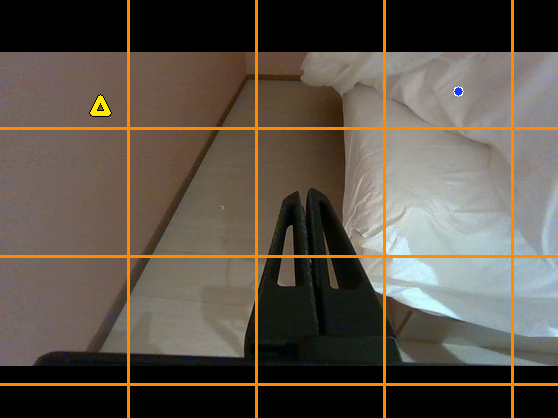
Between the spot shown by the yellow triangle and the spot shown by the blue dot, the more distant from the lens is the spot shown by the yellow triangle.
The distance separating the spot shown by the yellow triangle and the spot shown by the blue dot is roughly 84.9 centimeters.
